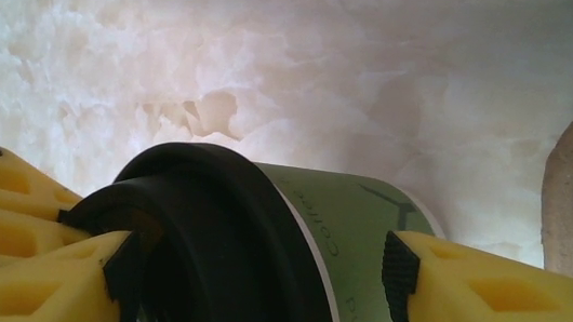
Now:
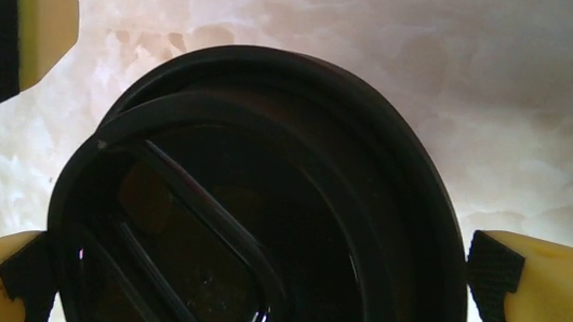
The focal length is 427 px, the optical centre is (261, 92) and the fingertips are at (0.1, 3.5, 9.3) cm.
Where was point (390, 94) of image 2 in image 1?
[374, 137]
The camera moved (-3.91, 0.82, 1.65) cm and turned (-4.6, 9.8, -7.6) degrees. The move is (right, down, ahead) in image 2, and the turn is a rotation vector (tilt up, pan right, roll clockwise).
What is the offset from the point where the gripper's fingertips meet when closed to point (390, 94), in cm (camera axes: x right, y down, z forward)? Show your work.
In image 1: (374, 137)
Lens distortion: small
Corrected for the turn = (374, 137) rotated by (4.6, -9.8, 7.6) degrees = (294, 111)
Shift in x = 294 - 390 = -96 px
Pixels from centre = 294 - 261 = 33 px
Depth = (focal length * move right - pixels from centre * move ahead) / shift = (427 * (-3.91) - 33 * 1.65) / (-96) = (-1669.57 - 54.45) / (-96) = -1724.02 / (-96) = 18.0 cm
Right of the camera = (x - centre x) * depth / focal length = (390 - 261) * 18.0 / 427 = 5.4 cm
Down from the camera = (y - centre y) * depth / focal length = (94 - 92) * 18.0 / 427 = 0.1 cm
Offset = (right, down, depth) - fingertips = (5.4, 0.1, 18.0) - (0.1, 3.5, 9.3) = (5.3, -3.4, 8.7) cm
Between the fingers? no
